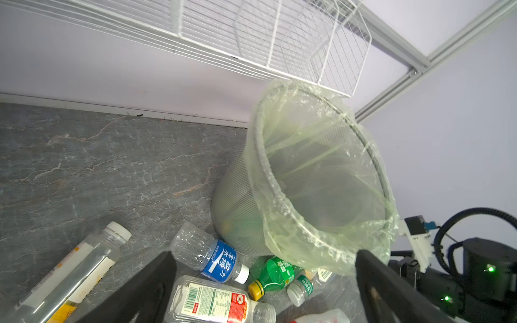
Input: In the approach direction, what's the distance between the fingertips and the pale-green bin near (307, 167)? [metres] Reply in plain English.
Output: Around 0.311 metres forward.
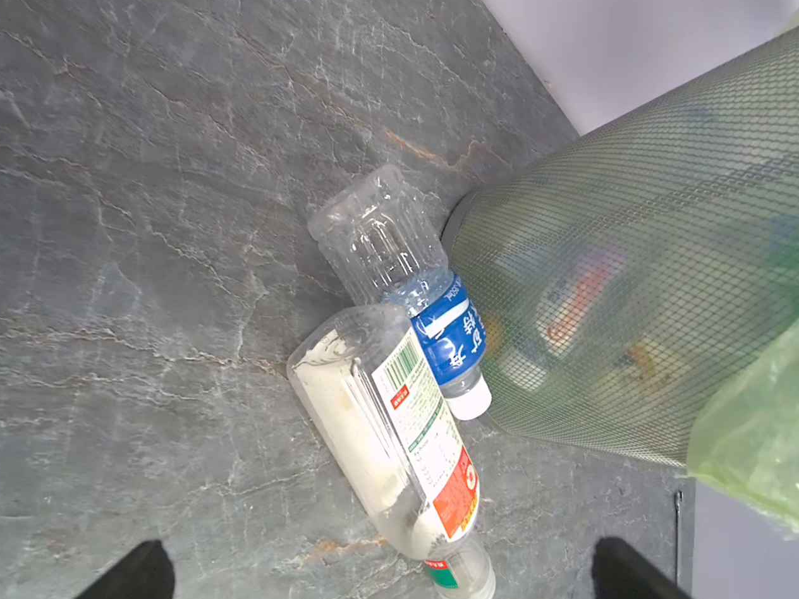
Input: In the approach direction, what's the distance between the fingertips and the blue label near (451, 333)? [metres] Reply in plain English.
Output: Around 0.158 metres forward.
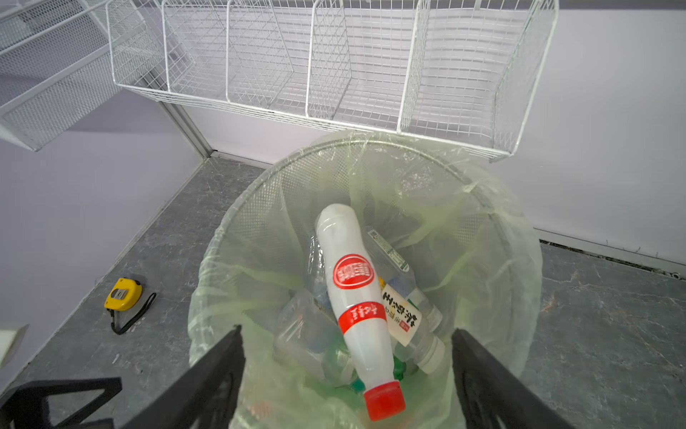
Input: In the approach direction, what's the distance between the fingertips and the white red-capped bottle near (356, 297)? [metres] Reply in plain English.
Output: Around 0.094 metres forward.
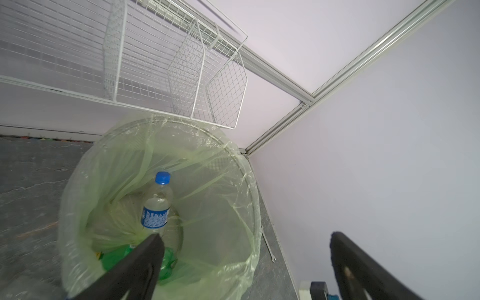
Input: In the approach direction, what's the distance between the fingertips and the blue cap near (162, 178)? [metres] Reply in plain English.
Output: Around 0.200 metres forward.
